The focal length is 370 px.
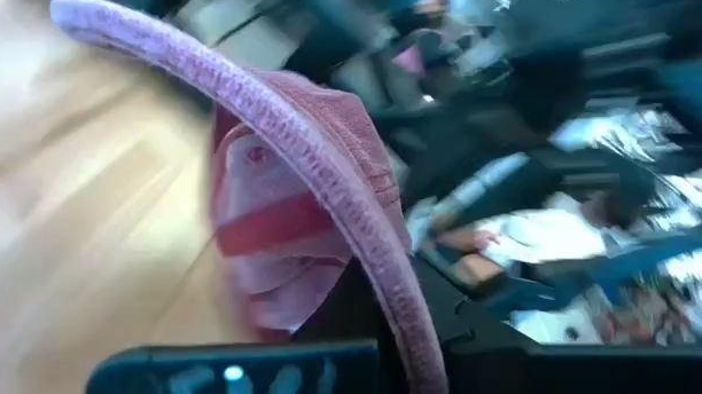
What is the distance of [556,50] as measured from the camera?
194mm

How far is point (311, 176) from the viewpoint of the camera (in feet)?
0.215

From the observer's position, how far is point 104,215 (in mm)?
257

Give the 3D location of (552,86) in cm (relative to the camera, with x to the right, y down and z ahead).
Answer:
(11.5, -6.3, 21.1)

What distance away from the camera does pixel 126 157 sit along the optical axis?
0.301 meters

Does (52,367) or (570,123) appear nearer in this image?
(52,367)

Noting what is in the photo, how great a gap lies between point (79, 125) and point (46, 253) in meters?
0.117

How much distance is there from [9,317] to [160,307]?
0.075 metres

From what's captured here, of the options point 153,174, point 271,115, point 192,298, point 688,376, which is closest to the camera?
point 688,376

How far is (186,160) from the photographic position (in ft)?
1.144

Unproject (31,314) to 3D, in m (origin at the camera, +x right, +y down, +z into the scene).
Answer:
(-0.167, 0.062, 0.194)

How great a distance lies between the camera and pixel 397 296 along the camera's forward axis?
67 millimetres

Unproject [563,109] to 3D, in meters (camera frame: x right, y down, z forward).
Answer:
(0.124, -0.051, 0.214)

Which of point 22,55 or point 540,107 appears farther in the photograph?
point 22,55

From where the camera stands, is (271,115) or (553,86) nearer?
(271,115)

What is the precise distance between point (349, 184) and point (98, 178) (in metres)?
0.276

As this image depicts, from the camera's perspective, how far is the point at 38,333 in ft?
0.627

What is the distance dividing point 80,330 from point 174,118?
230mm

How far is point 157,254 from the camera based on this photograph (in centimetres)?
26.9

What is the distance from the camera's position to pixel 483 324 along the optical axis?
0.064m

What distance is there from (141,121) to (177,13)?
0.154 metres

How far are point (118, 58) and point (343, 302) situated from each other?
1.323 feet

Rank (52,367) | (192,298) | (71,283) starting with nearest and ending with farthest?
(52,367) < (71,283) < (192,298)
